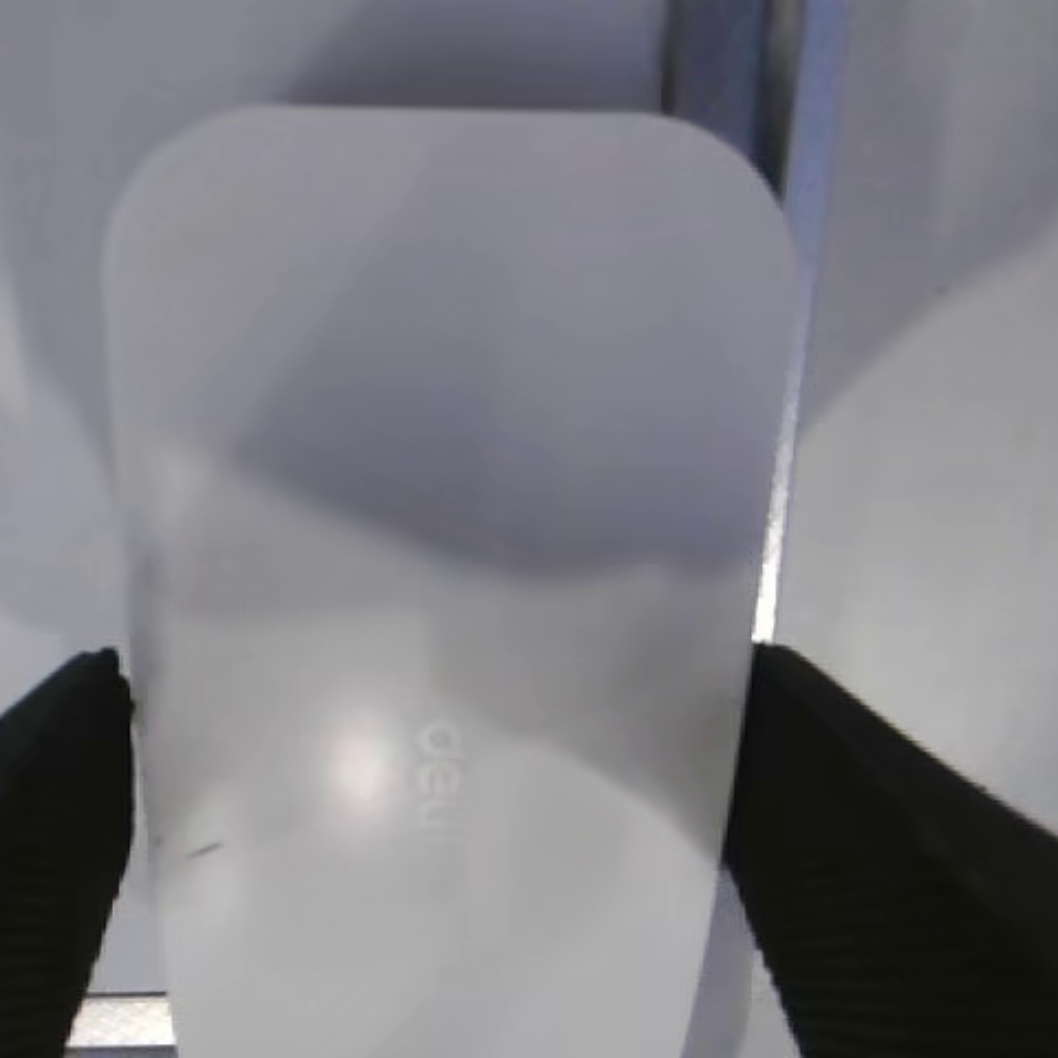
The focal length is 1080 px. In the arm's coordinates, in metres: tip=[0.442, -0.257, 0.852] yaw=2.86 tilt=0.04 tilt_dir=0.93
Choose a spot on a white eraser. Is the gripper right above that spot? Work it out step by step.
White eraser: pixel (441, 554)
Where the gripper would land: (424, 715)
Offset right in the image ≈ 0.001 m
Offset up in the image ≈ 0.026 m
Image right, in the arm's axes = (cos(yaw), sin(yaw)) = (cos(2.86), sin(2.86)) = (-0.961, 0.278)
Image up, in the arm's axes = (-sin(yaw), cos(yaw)) = (-0.278, -0.961)
Move = offset right · image right + offset up · image up = 0.001 · (-0.961, 0.278) + 0.026 · (-0.278, -0.961) = (-0.008, -0.025) m
New position = tip + move = (0.442, -0.257) + (-0.008, -0.025) = (0.434, -0.282) m
Length of the move = √((-0.008)² + (-0.025)²) = 0.026 m
Lined up (within 0.02 m)? 0.026 ≥ 0.02, so no
